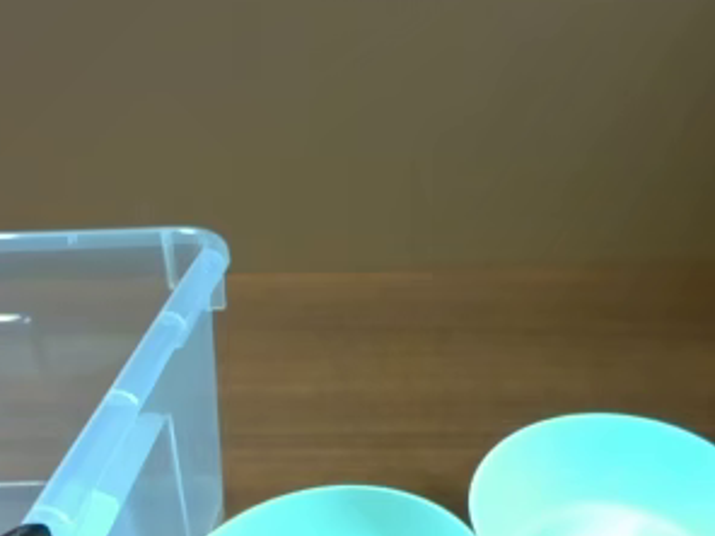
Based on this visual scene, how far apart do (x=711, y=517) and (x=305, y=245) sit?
393 millimetres

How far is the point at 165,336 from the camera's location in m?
0.271

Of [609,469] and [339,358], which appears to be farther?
[339,358]

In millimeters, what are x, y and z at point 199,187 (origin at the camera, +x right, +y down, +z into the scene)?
(-119, -62, 625)

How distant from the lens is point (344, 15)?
0.563 meters

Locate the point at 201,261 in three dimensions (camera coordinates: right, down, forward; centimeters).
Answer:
(-6.1, -0.2, 32.7)

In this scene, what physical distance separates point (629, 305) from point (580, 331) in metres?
0.056

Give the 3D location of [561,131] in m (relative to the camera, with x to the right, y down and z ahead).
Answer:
(0.157, -0.104, 0.587)

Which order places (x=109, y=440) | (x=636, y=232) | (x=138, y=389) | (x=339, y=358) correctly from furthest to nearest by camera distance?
(x=636, y=232)
(x=339, y=358)
(x=138, y=389)
(x=109, y=440)

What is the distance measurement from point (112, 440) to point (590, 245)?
482 mm

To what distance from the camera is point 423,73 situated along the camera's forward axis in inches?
22.68

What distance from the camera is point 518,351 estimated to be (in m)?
0.508

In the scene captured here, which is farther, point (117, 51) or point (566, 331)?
point (117, 51)

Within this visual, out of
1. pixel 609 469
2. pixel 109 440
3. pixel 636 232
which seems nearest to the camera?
pixel 109 440

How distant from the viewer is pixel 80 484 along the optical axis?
205 millimetres

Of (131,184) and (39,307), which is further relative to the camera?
(131,184)

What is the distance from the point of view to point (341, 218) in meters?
0.628

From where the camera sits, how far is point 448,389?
47.2cm

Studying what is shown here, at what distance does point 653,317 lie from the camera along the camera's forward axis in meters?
0.537

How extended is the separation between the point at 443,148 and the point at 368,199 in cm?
7.1

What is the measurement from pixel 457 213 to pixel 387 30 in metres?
0.150

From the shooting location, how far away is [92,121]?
0.609m
